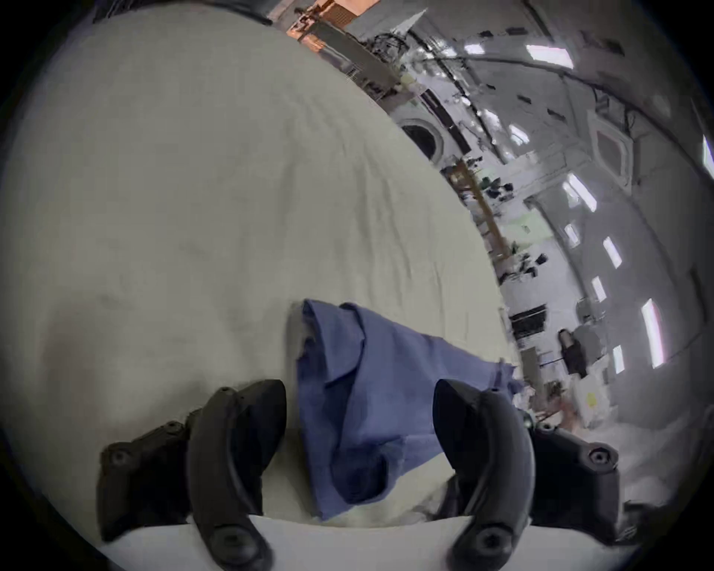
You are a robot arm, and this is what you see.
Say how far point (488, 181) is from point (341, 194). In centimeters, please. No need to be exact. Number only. 566
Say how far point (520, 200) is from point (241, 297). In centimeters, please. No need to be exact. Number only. 816
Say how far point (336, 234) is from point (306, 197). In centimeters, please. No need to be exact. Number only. 4
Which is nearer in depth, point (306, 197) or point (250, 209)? point (250, 209)
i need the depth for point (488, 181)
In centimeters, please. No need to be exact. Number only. 416
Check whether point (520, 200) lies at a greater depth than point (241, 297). yes
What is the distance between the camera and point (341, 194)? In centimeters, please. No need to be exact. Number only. 22
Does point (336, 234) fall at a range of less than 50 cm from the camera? yes
